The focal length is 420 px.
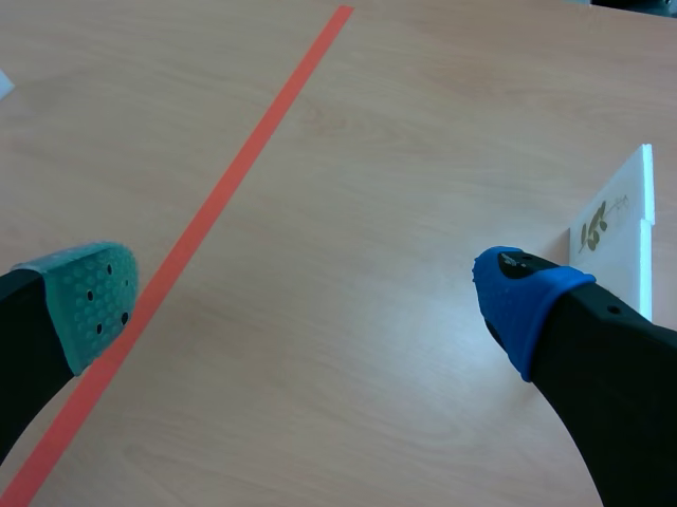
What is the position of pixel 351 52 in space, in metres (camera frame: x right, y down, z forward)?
(0.008, -0.232, 0.479)

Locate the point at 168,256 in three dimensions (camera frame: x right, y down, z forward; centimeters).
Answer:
(-15.2, 0.4, 35.6)

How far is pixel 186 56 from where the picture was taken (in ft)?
1.588

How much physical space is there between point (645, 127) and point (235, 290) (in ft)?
1.421

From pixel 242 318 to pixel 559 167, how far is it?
1.055ft

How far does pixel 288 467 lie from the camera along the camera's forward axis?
0.277 metres

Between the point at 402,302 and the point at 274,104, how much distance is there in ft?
0.845

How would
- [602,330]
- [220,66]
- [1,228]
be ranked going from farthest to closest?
[220,66] → [1,228] → [602,330]

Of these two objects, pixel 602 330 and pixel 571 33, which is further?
pixel 571 33

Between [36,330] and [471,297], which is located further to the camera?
[471,297]

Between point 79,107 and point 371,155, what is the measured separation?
32.7 cm

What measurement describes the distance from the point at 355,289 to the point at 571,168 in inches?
9.51

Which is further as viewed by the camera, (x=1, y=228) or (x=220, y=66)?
(x=220, y=66)

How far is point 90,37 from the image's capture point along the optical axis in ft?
1.669

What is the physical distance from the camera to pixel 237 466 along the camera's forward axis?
277mm

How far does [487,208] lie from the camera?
37.2cm

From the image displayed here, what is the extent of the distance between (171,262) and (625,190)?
34.7 cm

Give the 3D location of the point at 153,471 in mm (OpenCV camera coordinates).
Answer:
(-129, 149, 276)

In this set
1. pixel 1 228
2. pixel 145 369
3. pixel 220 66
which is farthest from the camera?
pixel 220 66

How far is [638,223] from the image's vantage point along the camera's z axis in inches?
9.52

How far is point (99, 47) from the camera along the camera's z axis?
49.9cm

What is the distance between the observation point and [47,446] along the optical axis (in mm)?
285

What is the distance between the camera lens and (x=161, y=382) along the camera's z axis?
11.99 inches
